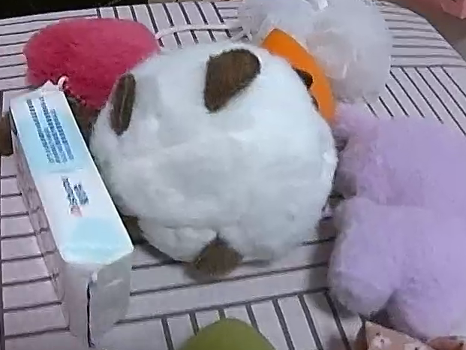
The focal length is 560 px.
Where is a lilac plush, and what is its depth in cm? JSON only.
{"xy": [428, 215], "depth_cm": 18.4}
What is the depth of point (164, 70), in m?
0.168
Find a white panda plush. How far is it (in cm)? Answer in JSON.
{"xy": [211, 143], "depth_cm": 16.0}
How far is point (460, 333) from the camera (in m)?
0.195
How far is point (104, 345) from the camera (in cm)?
18.2
